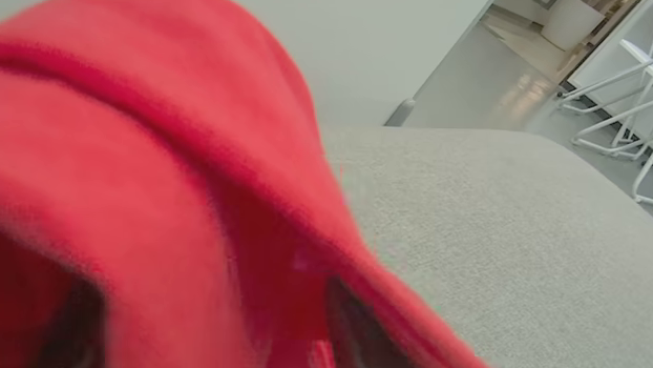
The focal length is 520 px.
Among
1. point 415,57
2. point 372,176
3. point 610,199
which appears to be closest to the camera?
point 372,176

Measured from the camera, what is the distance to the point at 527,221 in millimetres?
538

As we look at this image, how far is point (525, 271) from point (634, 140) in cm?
343.3

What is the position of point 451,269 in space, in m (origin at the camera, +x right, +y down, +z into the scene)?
(0.085, 0.060, 0.381)

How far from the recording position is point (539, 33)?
4.752 metres

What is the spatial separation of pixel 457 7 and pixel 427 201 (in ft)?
2.069

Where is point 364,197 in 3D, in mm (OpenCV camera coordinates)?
(27, 11, 397)

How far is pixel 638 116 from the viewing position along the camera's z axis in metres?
3.348

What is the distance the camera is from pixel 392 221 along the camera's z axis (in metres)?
0.389

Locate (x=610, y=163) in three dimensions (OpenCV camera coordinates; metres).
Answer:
(1.463, -0.090, 3.120)

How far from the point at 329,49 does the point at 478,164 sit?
0.336m

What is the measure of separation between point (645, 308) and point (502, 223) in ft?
0.527

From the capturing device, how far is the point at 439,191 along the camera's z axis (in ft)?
1.578

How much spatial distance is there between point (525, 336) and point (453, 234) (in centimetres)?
9.2

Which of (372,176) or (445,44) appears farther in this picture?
(445,44)

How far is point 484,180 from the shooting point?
0.565 meters

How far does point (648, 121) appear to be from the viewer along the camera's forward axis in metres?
3.298

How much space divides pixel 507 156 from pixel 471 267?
1.080 feet

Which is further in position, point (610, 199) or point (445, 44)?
point (445, 44)

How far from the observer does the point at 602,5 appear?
4.518 m

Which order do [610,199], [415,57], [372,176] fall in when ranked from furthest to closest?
1. [415,57]
2. [610,199]
3. [372,176]

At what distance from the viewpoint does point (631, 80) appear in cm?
340.8
